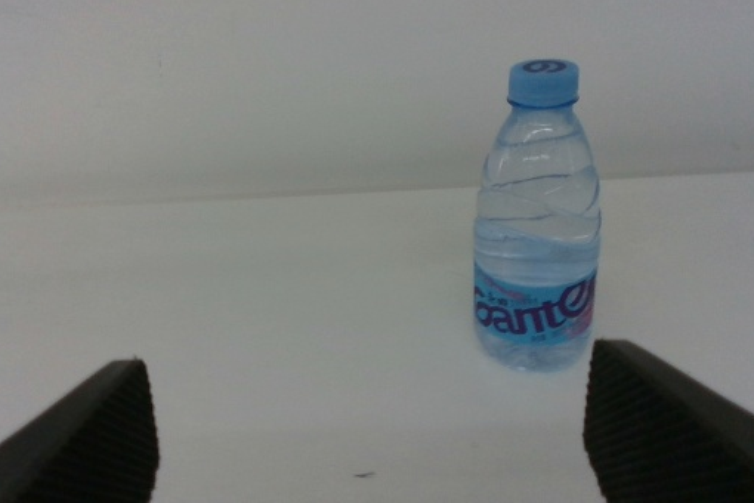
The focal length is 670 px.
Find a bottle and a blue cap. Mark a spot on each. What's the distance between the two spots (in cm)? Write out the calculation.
Bottle: pixel (540, 193), depth ≈ 32.6 cm
Blue cap: pixel (543, 79), depth ≈ 30.7 cm
Difference across the image ≈ 5.1 cm
Depth difference = 32.6 - 30.7 = 1.9 cm
Distance = sqrt(difference across the image^2 + depth difference^2) = sqrt(5.1^2 + 1.9^2) = 5.4 cm
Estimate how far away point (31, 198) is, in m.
0.684
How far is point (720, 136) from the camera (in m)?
0.634
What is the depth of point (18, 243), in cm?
57.0
